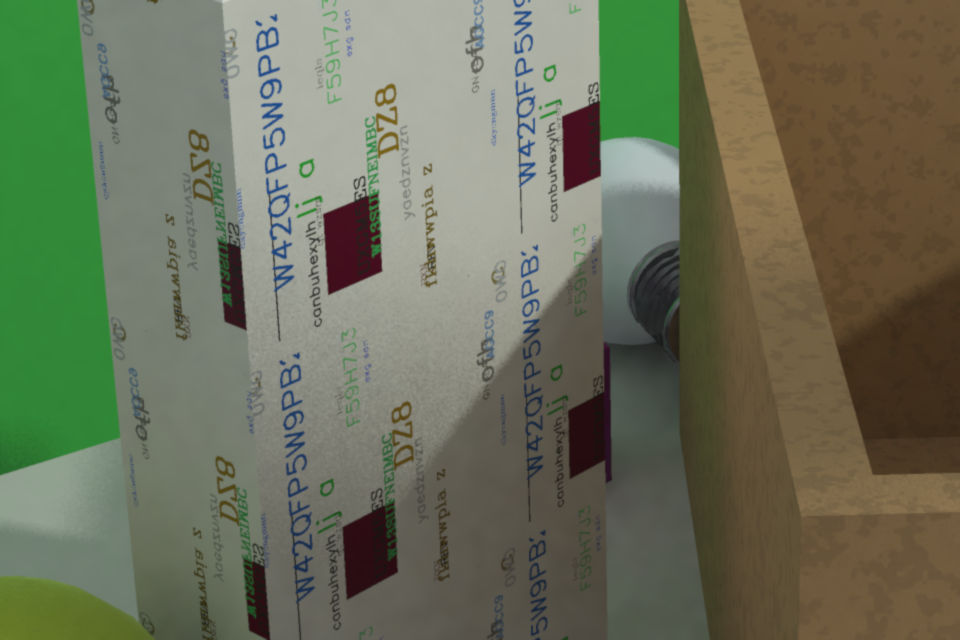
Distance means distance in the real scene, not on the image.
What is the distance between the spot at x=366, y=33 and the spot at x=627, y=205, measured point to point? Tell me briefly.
Roughly 23.0 cm in a straight line.
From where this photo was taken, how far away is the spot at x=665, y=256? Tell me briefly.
Depth: 67.1 cm.
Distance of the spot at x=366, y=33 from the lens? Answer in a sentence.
Its depth is about 46.1 cm.
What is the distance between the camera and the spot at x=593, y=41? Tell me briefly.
50.6 cm from the camera.
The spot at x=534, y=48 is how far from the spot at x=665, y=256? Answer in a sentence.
They're about 18.4 cm apart.
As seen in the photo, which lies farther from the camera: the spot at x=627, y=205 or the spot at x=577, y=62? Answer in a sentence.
The spot at x=627, y=205 is deeper.
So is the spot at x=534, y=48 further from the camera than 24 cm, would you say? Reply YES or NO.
YES
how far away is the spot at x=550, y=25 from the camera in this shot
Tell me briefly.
Approximately 49.6 cm.
